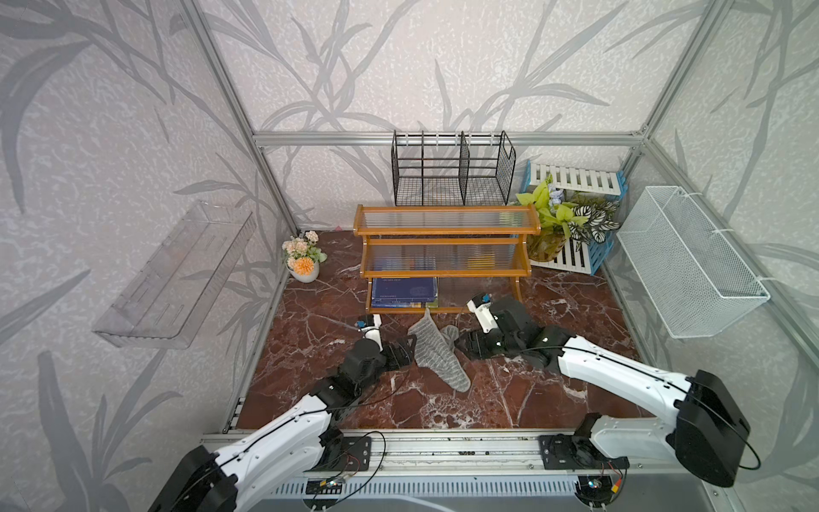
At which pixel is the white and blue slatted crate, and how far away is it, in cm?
(611, 187), 97.5 cm
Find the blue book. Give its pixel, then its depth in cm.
(422, 293), 99.5 cm
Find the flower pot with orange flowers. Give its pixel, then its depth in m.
(303, 258), 0.993 m
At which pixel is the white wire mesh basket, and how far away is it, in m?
(704, 277), 0.631 m
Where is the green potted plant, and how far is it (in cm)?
(561, 219), 92.4 cm
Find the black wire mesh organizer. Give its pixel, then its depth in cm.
(429, 170), 107.0 cm
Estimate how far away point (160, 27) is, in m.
0.66
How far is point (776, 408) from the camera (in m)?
0.62
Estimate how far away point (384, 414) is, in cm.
81.2
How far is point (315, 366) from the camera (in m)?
0.90
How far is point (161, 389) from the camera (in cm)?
66.7
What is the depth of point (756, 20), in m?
0.66
